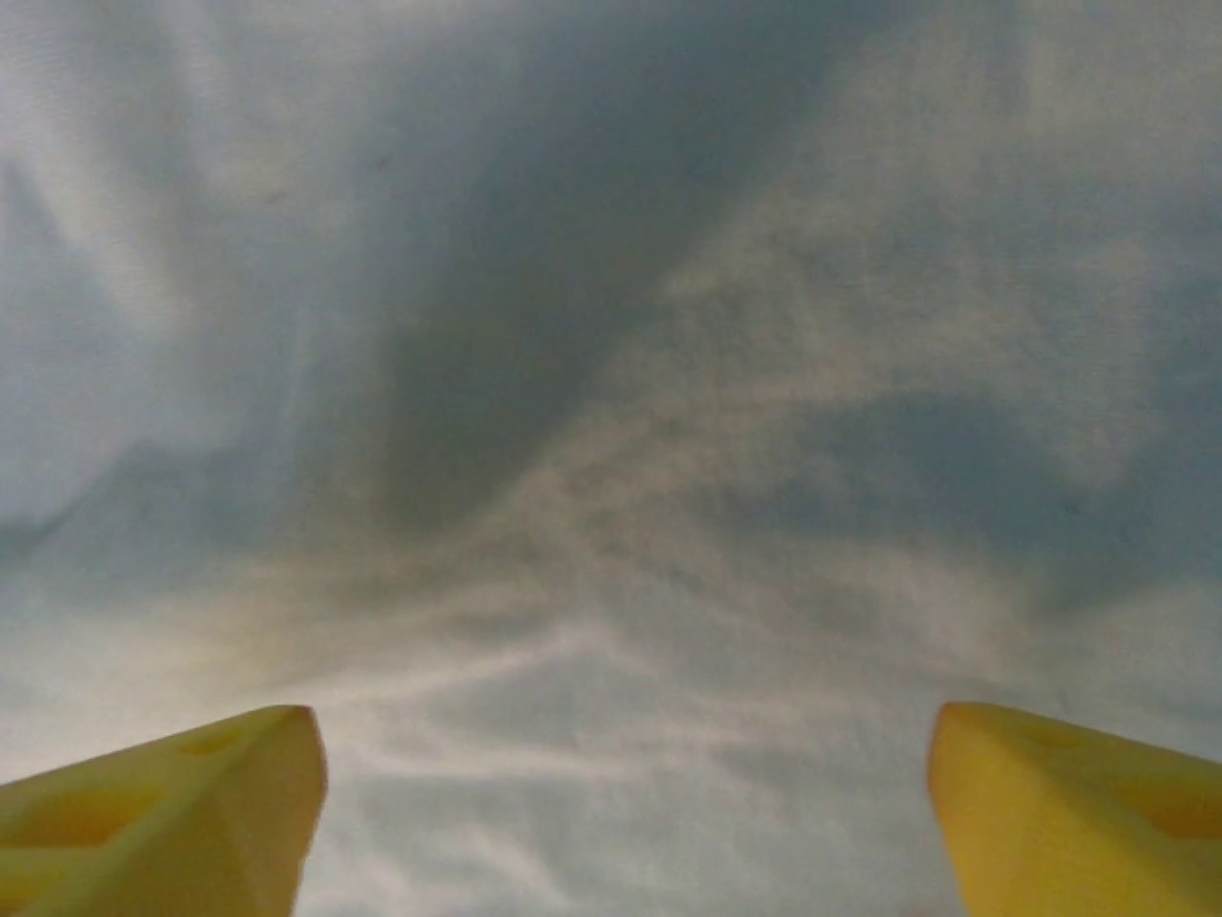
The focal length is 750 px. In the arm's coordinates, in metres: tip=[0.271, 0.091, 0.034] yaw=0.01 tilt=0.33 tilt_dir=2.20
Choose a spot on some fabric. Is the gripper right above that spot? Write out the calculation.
Fabric: at (621, 402)
Spot straight below the gripper: (651, 665)
Offset right in the image ≈ -0.004 m
Offset up in the image ≈ 0.040 m
Image right, in the arm's axes = (cos(yaw), sin(yaw)) = (cos(0.01), sin(0.01)) = (1.000, 0.010)
Image up, in the arm's axes = (-sin(yaw), cos(yaw)) = (-0.010, 1.000)
Move = offset right × image right + offset up × image up = -0.004 × (1.000, 0.010) + 0.040 × (-0.010, 1.000) = (-0.004, 0.040) m
New position = tip + move = (0.271, 0.091) + (-0.004, 0.040) = (0.267, 0.131) m
Distance to move = √((-0.004)² + 0.040²) = 0.040 m
Lined up (within 0.02 m)? 0.040 ≥ 0.02, so no
